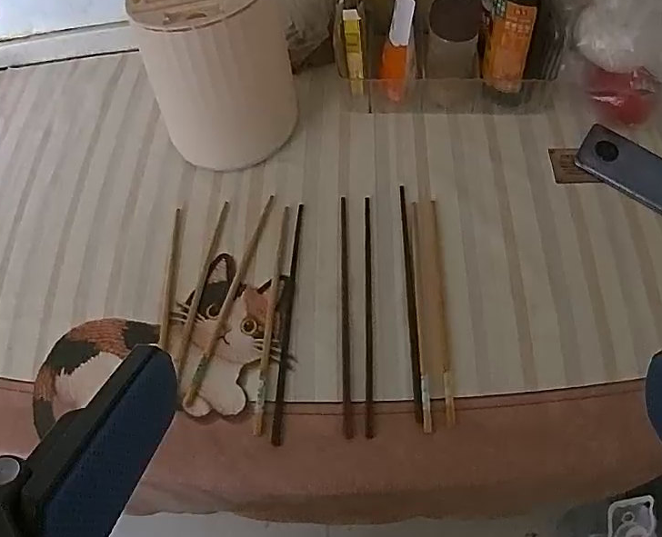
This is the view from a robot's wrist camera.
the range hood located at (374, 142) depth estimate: range hood not visible
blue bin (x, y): no blue bin visible
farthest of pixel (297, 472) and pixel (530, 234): pixel (530, 234)
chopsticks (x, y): (369, 314)
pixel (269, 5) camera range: 18.0 inches
